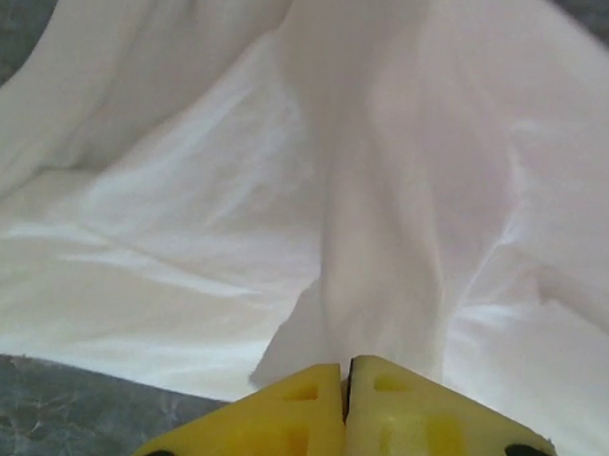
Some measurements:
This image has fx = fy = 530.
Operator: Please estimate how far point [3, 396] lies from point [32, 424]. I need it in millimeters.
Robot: 20
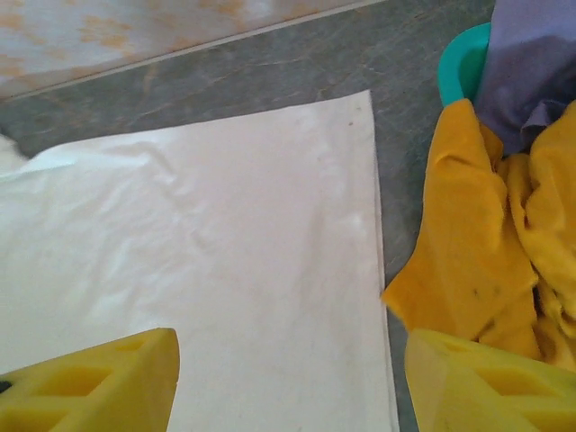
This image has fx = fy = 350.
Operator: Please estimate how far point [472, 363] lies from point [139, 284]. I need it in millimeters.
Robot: 368
